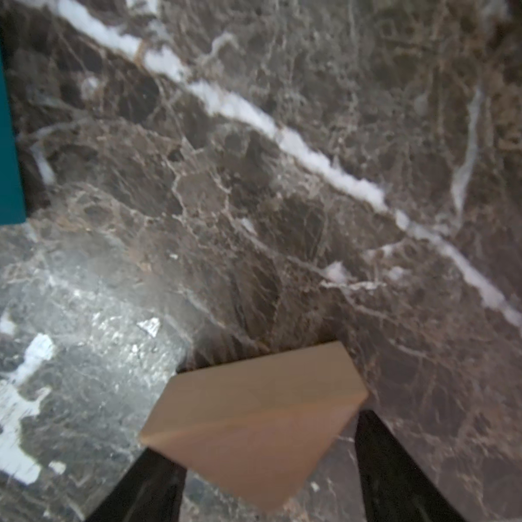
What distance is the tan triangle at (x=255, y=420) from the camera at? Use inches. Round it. around 3 inches
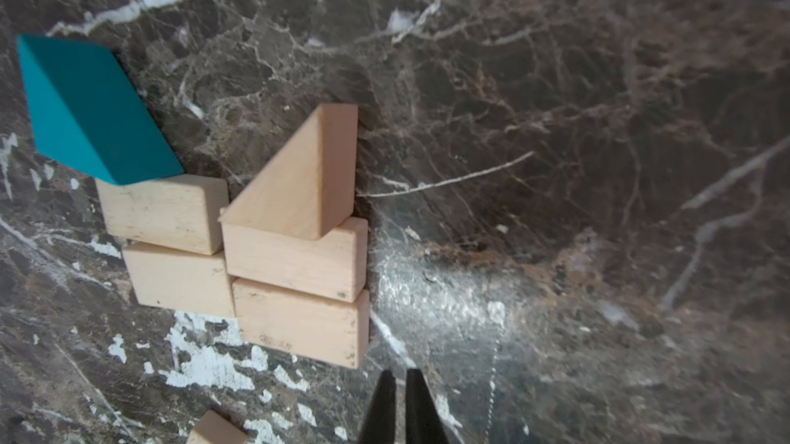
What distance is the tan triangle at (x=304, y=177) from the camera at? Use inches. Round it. around 4 inches
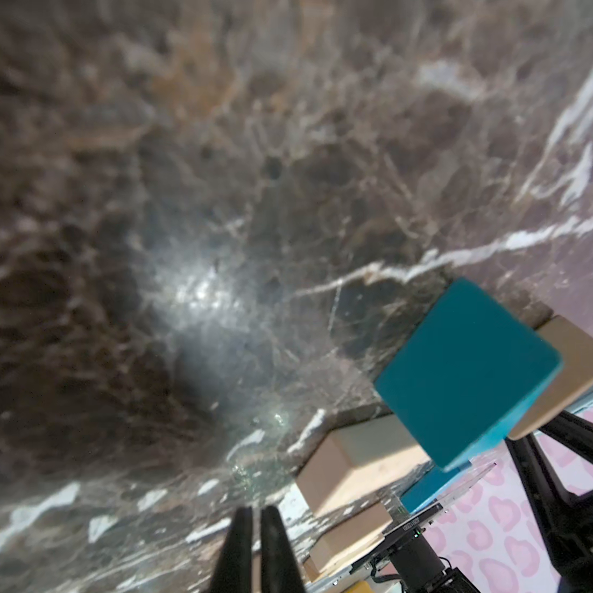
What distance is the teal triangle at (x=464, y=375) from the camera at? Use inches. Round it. around 4 inches
